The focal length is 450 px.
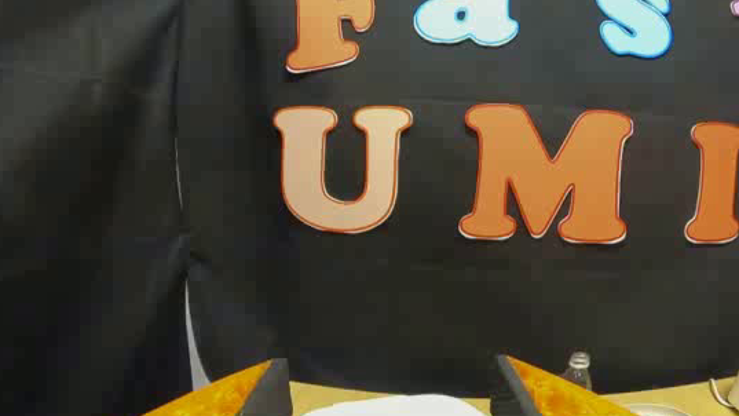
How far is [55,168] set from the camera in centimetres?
66.4

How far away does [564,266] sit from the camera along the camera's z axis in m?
0.834

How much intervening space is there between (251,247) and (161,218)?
23.6cm

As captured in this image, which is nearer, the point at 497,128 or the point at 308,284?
the point at 497,128

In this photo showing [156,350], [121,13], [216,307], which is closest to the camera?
[121,13]

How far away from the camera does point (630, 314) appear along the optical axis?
31.67 inches

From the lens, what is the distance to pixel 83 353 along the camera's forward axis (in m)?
0.704

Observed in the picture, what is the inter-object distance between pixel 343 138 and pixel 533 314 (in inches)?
23.13

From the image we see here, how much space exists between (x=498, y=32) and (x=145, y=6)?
830 millimetres

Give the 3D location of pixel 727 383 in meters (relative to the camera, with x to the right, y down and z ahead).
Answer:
(0.807, 0.475, 0.681)

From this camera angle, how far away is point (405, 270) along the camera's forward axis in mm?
915

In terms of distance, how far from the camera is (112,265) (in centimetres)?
81.5

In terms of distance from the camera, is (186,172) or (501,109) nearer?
(501,109)

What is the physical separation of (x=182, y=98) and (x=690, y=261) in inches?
50.20

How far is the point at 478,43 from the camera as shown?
85.1 centimetres

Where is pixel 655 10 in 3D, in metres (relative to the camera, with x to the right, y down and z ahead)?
(0.650, -0.505, 0.752)

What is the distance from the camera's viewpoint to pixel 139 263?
899 millimetres

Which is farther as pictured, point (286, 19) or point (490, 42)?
point (286, 19)

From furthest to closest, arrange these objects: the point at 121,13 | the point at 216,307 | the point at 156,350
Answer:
the point at 216,307, the point at 156,350, the point at 121,13

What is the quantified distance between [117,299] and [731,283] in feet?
4.481

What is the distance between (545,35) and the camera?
81.6 cm

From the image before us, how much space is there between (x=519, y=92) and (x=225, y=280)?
845 millimetres

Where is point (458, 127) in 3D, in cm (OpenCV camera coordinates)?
(18.1, -18.5, 86.7)
